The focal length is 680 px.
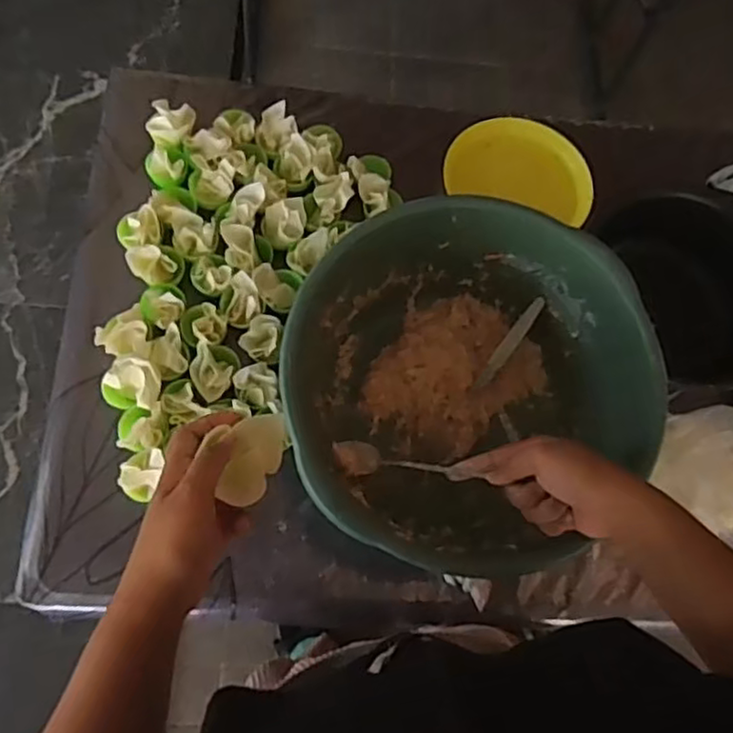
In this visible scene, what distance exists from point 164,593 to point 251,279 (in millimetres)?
379

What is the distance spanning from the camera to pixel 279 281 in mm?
726

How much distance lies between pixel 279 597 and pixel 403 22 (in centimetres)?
155.3

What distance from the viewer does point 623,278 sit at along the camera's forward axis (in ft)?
2.065

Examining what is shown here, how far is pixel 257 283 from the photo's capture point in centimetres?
71.1

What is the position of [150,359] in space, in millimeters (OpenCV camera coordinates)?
(-215, -7, 676)

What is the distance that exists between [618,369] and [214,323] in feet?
1.327

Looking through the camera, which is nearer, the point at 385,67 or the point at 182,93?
the point at 182,93

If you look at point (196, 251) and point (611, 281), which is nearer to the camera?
point (611, 281)

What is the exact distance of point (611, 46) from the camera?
1.809 m

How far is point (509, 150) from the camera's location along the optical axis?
84.7 centimetres

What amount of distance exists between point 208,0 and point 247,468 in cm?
168.8

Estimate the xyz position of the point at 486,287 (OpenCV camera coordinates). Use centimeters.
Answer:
(13.1, -8.6, 73.8)

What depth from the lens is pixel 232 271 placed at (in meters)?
0.710

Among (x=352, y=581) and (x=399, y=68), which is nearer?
(x=352, y=581)

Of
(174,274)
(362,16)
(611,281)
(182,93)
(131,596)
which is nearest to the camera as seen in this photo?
(131,596)

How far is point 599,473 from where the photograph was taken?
0.486m

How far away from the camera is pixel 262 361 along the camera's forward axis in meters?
0.695

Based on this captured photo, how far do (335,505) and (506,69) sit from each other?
1.624m

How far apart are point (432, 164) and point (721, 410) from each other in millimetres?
423

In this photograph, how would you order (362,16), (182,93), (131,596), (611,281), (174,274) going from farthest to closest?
(362,16)
(182,93)
(174,274)
(611,281)
(131,596)

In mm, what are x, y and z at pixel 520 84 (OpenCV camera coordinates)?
(421, -773, 1854)

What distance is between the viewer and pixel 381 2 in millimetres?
1748
